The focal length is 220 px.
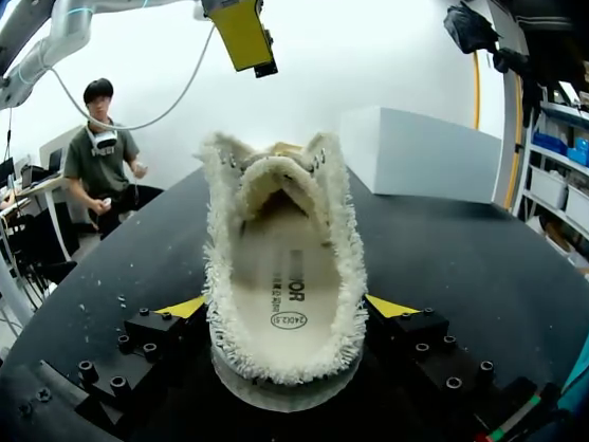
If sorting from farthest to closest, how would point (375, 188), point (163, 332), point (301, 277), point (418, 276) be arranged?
point (375, 188) → point (418, 276) → point (301, 277) → point (163, 332)

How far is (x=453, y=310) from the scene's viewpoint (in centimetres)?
12.1

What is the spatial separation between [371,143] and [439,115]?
1.612m

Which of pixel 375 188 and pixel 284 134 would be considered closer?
pixel 375 188

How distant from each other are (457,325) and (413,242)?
11.2cm

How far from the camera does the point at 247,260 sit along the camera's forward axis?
0.133 metres

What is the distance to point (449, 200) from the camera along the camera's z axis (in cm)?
33.7

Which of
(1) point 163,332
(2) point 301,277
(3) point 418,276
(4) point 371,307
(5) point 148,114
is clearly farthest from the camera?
(5) point 148,114

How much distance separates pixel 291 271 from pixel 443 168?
0.343 m

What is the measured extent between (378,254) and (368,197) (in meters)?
0.162

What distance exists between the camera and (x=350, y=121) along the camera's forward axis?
502 mm

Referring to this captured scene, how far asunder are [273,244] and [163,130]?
1.721 meters

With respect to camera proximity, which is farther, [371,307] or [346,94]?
[346,94]

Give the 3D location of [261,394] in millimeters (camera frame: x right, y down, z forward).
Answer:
(-11, 63, 63)

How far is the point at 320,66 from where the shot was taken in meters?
1.262

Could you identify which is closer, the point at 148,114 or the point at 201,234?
the point at 201,234

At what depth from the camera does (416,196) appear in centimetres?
34.3

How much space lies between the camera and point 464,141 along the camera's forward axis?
291mm

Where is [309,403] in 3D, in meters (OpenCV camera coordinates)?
(0.006, 0.069, 0.064)

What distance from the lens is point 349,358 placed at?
65mm

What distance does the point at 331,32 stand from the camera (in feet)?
3.739

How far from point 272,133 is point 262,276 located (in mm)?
1493

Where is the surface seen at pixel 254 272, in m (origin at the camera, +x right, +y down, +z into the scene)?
(-0.023, 0.030, 0.127)
